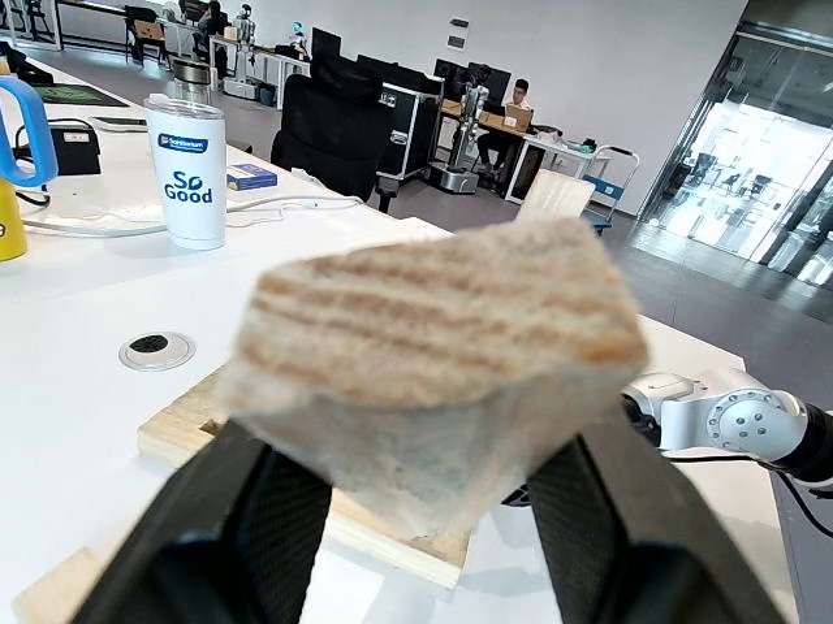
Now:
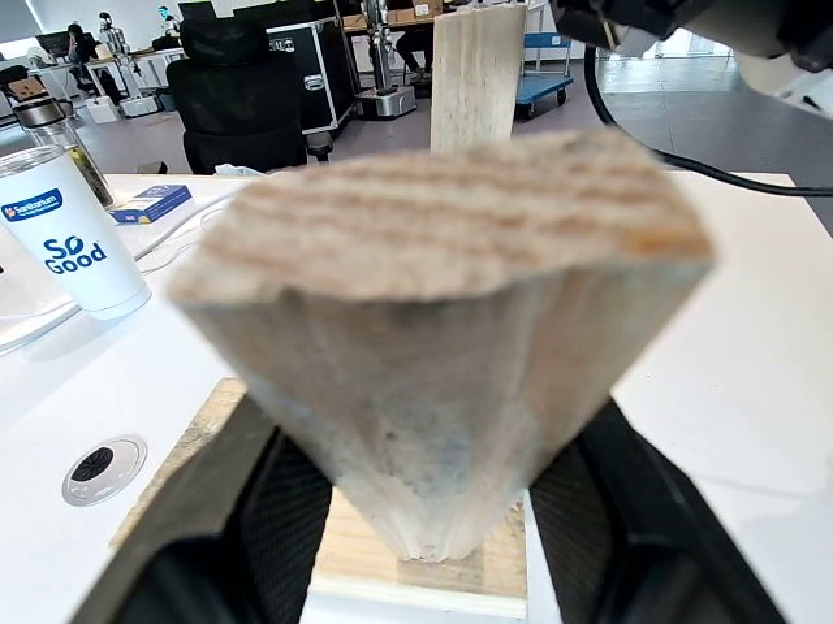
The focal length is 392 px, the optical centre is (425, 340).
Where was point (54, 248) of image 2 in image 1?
[179, 179]
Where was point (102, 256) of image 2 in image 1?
[209, 200]
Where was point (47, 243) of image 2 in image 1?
[176, 173]
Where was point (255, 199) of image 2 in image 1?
moved
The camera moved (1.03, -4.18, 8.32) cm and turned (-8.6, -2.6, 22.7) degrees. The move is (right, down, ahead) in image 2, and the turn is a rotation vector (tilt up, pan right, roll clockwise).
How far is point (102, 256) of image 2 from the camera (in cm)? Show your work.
Match in image 1: (209, 200)
Lens distortion: small
Without the rotation = (209, 200) rotated by (8.6, 2.6, -22.7) degrees = (172, 232)
Parallax in x = 172 - 102 = 70 px
Pixels from centre = 172 - 425 = -253 px
Depth = (focal length × move right - pixels from centre × move ahead) / parallax = (392 × 1.03 - (-253) × 8.32) / 70 = (403.76 - (-2104.96)) / 70 = 2508.72 / 70 = 35.8 cm
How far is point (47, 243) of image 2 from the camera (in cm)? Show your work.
Match in image 1: (176, 173)
Lens distortion: small
Without the rotation = (176, 173) rotated by (8.6, 2.6, -22.7) degrees = (130, 219)
Parallax in x = 130 - 47 = 83 px
Pixels from centre = 130 - 425 = -295 px
Depth = (focal length × move right - pixels from centre × move ahead) / parallax = (392 × 1.03 - (-295) × 8.32) / 83 = (403.76 - (-2454.4)) / 83 = 2858.16 / 83 = 34.4 cm
